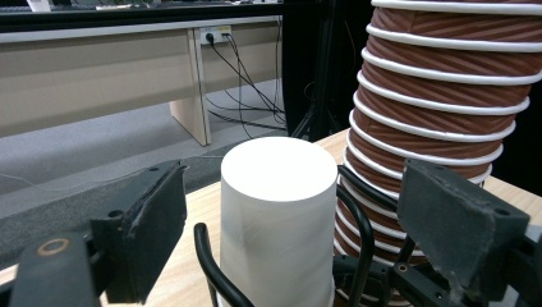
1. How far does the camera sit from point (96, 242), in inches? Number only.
2.5
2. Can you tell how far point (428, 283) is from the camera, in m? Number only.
0.151
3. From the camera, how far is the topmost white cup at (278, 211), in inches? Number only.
4.4
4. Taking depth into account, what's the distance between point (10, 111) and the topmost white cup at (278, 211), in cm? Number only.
147.0
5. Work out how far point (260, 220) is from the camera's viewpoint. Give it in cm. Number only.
11.6
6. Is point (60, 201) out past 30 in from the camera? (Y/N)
Y
